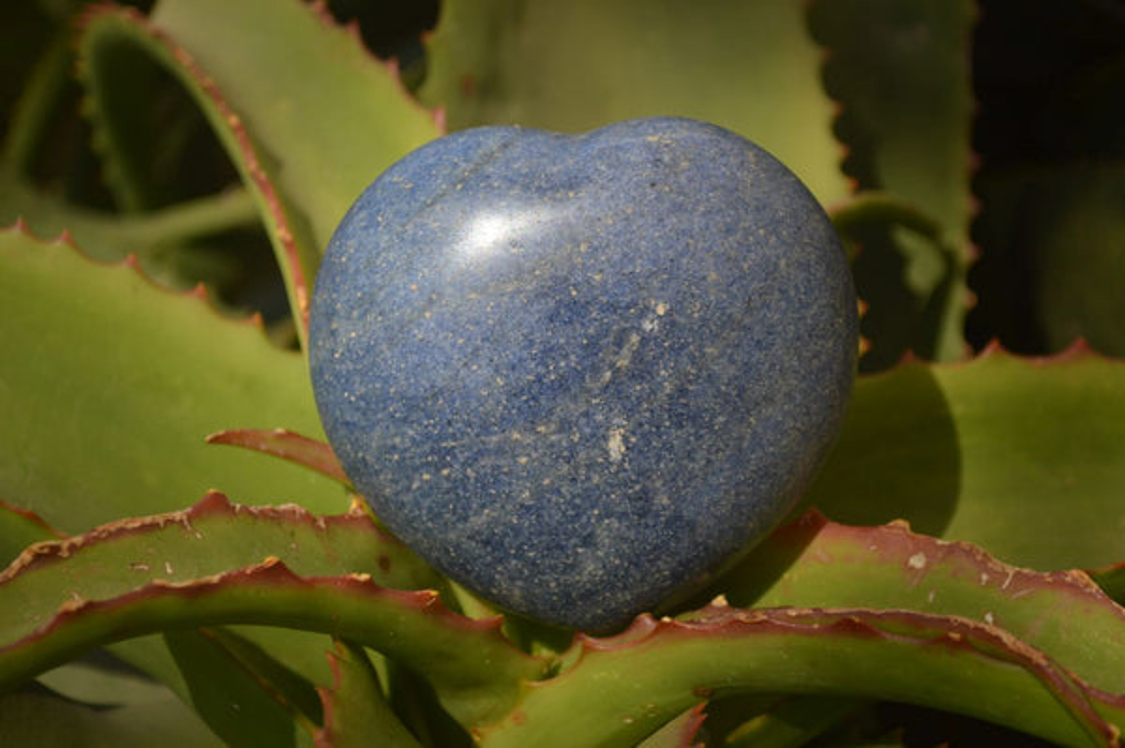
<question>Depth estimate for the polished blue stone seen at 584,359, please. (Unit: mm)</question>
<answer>Around 304 mm.</answer>
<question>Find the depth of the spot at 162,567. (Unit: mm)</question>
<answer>Around 300 mm.</answer>
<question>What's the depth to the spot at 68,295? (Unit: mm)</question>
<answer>Around 368 mm.</answer>
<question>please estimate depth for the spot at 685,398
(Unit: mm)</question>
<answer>Around 307 mm.</answer>
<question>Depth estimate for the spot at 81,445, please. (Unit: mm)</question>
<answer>Around 361 mm.</answer>
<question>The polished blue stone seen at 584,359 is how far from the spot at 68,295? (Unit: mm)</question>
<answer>Around 123 mm.</answer>
